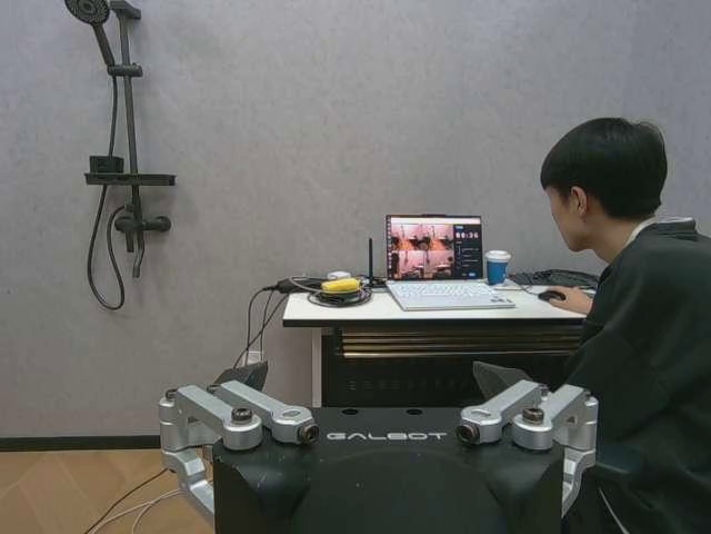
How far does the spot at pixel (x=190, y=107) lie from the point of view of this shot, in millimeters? 1310 millimeters
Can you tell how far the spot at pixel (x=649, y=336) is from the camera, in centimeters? 57.6 centimeters
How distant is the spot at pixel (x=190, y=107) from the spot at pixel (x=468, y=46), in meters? 0.975 meters
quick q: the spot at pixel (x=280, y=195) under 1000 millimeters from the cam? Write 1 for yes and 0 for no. 0
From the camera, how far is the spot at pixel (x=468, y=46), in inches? 52.5 inches
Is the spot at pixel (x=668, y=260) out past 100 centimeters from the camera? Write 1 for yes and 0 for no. 0
